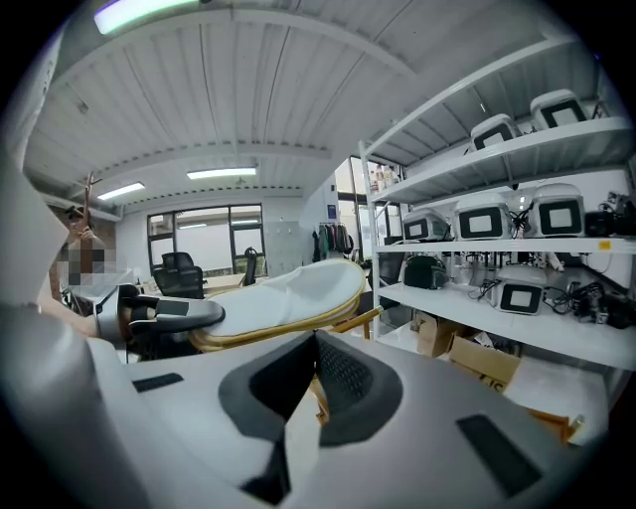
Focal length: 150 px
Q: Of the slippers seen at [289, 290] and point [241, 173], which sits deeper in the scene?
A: point [241, 173]
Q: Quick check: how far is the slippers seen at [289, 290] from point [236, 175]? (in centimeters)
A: 377.3
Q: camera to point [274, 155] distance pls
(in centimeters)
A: 218.7
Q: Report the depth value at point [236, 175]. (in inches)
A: 114.9
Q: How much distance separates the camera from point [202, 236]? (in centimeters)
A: 354.2
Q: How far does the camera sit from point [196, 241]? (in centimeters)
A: 347.5
